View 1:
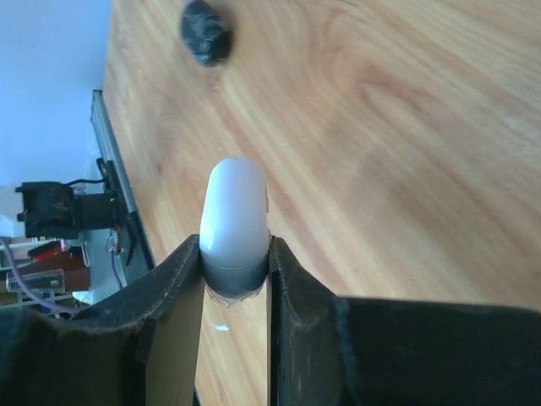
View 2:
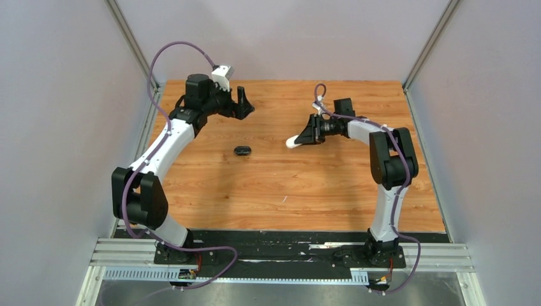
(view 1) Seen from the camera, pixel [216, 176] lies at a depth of 0.144 meters.
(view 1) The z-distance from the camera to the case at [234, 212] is 0.123 meters.
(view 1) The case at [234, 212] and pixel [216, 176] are 0.027 meters apart.
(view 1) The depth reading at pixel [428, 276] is 0.160 meters.
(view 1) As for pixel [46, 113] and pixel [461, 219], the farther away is pixel [46, 113].
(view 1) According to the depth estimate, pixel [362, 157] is 0.185 meters from the camera.
